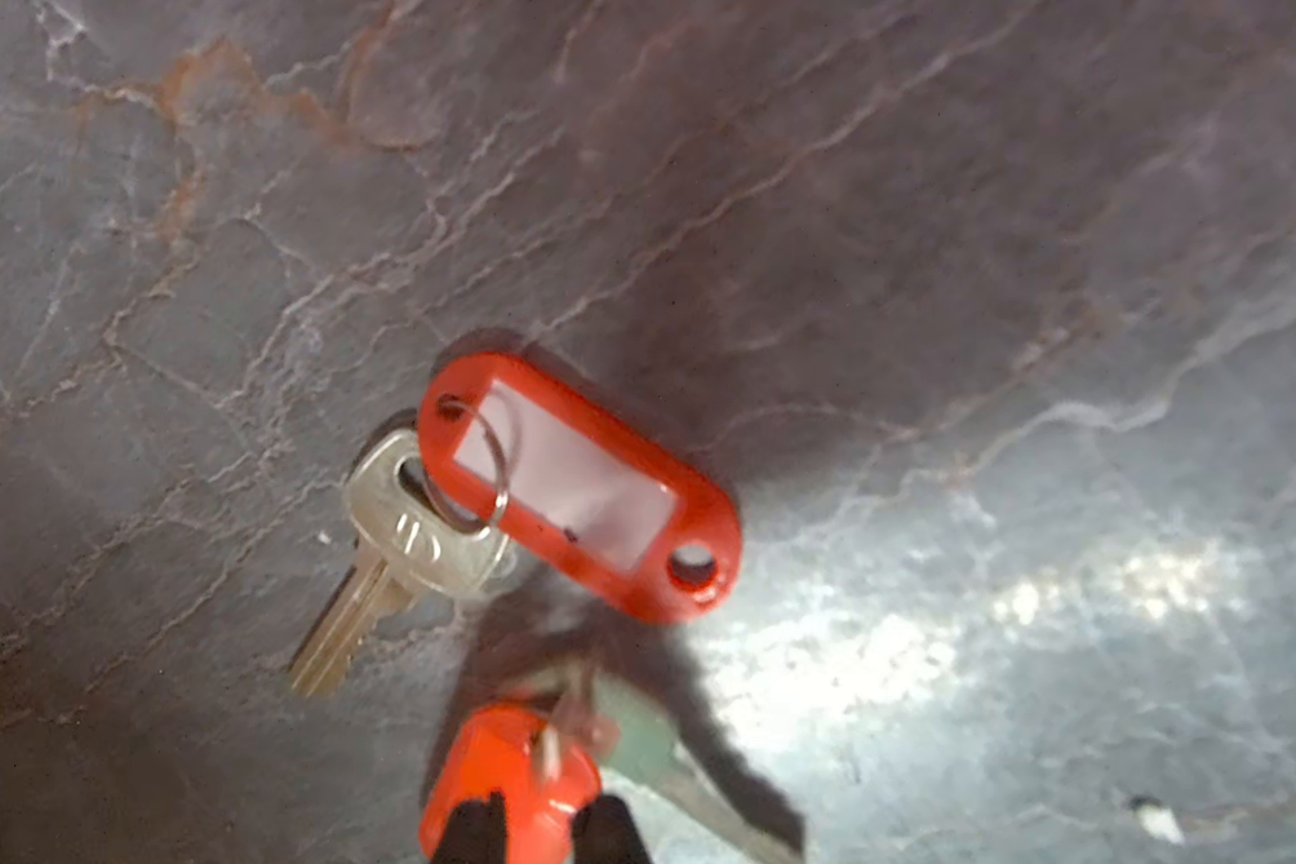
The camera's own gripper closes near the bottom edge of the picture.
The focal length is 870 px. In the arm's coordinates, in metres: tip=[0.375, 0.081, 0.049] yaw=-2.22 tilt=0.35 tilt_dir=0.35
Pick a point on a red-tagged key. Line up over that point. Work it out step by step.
Red-tagged key: at (615, 510)
Going straight down, the gripper lands at: (604, 656)
Offset right in the image ≈ 0.001 m
Offset up in the image ≈ 0.023 m
Image right, in the arm's axes = (cos(yaw), sin(yaw)) = (cos(-2.22), sin(-2.22)) = (-0.605, -0.797)
Image up, in the arm's axes = (-sin(yaw), cos(yaw)) = (0.797, -0.605)
Move = offset right × image right + offset up × image up = 0.001 × (-0.605, -0.797) + 0.023 × (0.797, -0.605) = (0.018, -0.015) m
Goal = tip + move = (0.375, 0.081) + (0.018, -0.015) = (0.393, 0.066) m
Distance to move = √(0.018² + (-0.015)²) = 0.023 m
Lined up before the move (within 0.02 m)? 0.023 ≥ 0.02, so no
